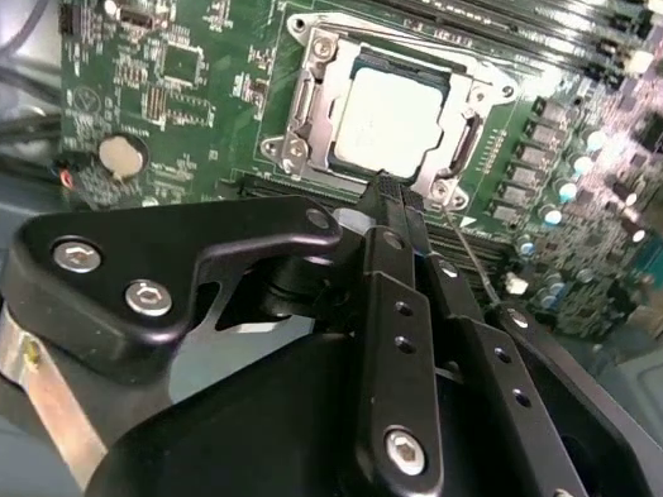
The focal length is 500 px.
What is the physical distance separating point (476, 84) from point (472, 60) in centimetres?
1.0

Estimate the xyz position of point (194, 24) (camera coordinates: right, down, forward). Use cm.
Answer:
(-5.7, -9.3, 20.9)

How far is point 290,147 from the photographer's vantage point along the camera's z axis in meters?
0.230

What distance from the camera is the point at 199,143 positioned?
0.236 meters

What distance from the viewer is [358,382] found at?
72mm

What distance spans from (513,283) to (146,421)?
0.216 meters

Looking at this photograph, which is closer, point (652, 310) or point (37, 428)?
point (37, 428)

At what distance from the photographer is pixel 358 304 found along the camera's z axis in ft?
0.313

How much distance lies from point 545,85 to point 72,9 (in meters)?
0.200

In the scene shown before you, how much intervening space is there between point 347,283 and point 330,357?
0.032 m

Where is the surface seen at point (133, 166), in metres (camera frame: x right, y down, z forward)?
(-0.093, -0.039, 0.238)

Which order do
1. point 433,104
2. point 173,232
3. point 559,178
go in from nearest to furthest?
1. point 173,232
2. point 433,104
3. point 559,178

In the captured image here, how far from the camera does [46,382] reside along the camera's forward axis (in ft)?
0.235

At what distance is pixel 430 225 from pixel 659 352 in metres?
0.121

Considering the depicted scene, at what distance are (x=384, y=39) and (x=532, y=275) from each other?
0.133 metres

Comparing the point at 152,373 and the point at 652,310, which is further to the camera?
the point at 652,310

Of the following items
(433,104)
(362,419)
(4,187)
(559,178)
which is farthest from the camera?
(4,187)

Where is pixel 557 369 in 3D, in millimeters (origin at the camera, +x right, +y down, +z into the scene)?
(48, 26, 104)

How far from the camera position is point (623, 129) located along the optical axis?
8.68 inches

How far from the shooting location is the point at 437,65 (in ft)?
0.686

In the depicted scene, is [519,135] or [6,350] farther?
[519,135]

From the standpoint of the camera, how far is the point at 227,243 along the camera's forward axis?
0.294 feet

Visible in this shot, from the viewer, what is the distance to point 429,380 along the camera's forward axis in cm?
7.6
